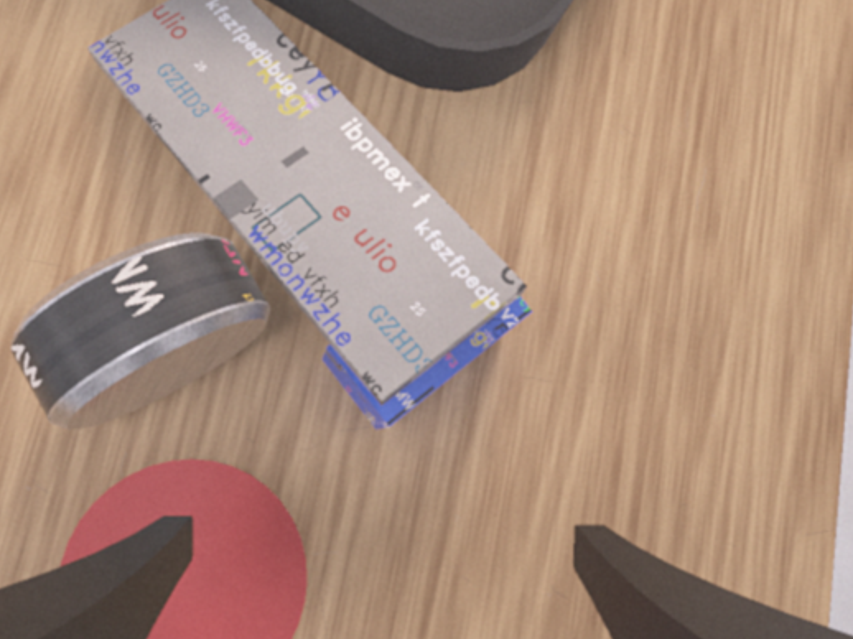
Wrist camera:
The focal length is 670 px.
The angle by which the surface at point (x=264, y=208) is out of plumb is 77 degrees.
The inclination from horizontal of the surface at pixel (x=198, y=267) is 38 degrees.
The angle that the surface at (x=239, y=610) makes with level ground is 0 degrees.
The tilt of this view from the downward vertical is 16 degrees.
